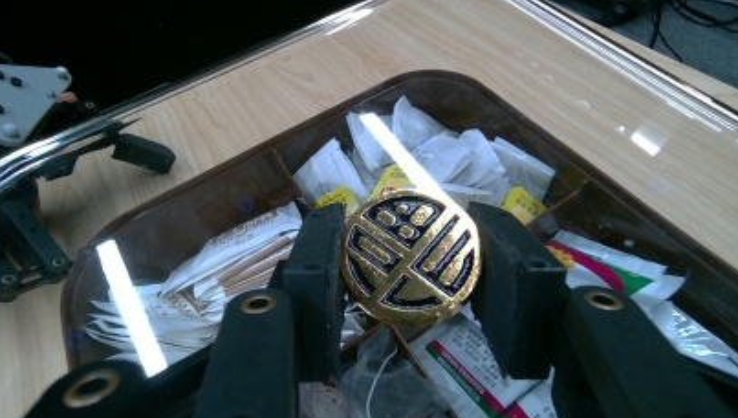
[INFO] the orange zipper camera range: Not in view
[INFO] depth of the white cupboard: Not in frame
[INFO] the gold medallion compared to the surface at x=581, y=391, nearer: The surface at x=581, y=391
